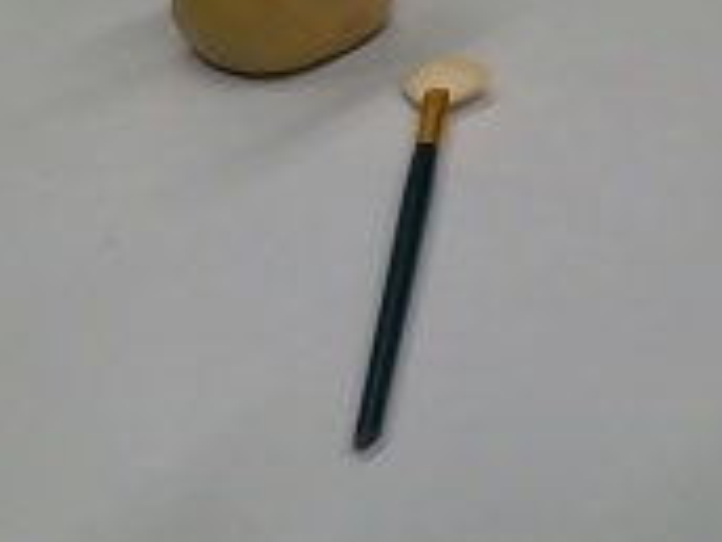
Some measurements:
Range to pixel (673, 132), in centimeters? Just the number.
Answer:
27
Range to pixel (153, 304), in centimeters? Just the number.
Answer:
22
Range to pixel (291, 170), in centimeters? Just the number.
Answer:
26
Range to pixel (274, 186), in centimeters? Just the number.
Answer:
25
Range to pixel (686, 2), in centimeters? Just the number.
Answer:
34
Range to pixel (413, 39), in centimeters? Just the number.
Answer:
33
